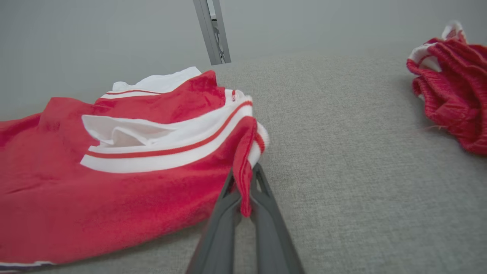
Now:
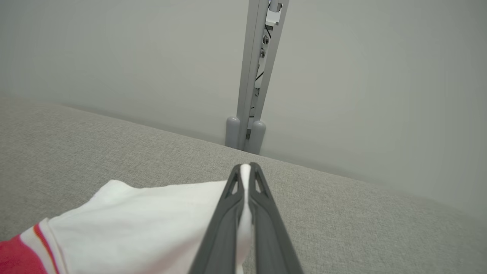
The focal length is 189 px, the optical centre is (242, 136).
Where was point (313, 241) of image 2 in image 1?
[282, 60]
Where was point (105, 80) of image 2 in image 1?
[116, 81]
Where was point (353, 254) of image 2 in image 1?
[312, 57]
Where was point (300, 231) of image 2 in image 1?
[272, 60]
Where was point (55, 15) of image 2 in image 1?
[64, 44]
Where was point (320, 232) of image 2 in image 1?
[286, 57]
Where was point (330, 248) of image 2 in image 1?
[295, 59]
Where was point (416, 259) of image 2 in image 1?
[364, 48]
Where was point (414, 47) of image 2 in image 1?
out of view
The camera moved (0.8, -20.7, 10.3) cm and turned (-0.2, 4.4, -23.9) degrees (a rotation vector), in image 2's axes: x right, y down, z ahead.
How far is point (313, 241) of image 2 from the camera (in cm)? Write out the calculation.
Match in image 1: (282, 60)
Lens distortion: small
Corrected for the turn = (282, 60) rotated by (0.2, -4.4, 23.9) degrees = (294, 80)
Parallax in y = 80 − 241 = -161 px
Pixels from centre = 80 − 136 = -56 px
Depth = (focal length × move down − pixels from centre × move ahead) / parallax = (189 × (-20.7) − (-56) × 10.3) / (-161) = (-3912.3 − (-576.8)) / (-161) = -3335.5 / (-161) = 20.7 cm
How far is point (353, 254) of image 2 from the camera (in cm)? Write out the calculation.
Match in image 1: (312, 57)
Lens distortion: small
Corrected for the turn = (312, 57) rotated by (0.2, -4.4, 23.9) degrees = (321, 90)
Parallax in y = 90 − 254 = -164 px
Pixels from centre = 90 − 136 = -46 px
Depth = (focal length × move down − pixels from centre × move ahead) / parallax = (189 × (-20.7) − (-46) × 10.3) / (-164) = (-3912.3 − (-473.8)) / (-164) = -3438.5 / (-164) = 21.0 cm
